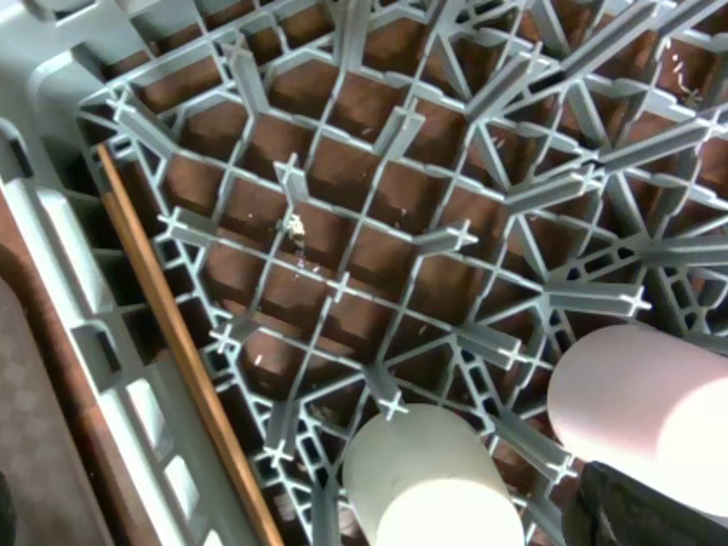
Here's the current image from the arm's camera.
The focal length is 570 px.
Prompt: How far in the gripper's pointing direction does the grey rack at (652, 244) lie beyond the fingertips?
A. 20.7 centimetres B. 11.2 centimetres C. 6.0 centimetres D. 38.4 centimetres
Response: A

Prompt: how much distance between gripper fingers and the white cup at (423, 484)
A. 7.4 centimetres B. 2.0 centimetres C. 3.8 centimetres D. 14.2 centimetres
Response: D

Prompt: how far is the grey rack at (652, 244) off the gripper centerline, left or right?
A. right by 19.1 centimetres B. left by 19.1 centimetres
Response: A

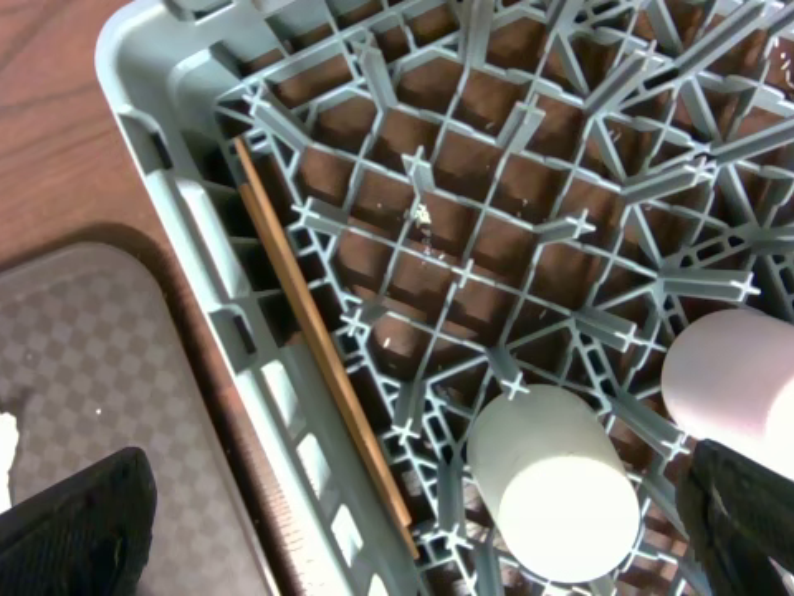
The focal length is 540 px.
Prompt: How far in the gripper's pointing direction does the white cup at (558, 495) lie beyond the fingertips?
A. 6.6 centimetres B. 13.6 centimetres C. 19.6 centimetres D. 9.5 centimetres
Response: D

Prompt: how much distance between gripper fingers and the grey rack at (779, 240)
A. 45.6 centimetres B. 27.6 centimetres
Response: B

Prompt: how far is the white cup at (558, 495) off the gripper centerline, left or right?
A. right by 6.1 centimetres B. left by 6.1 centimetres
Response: A

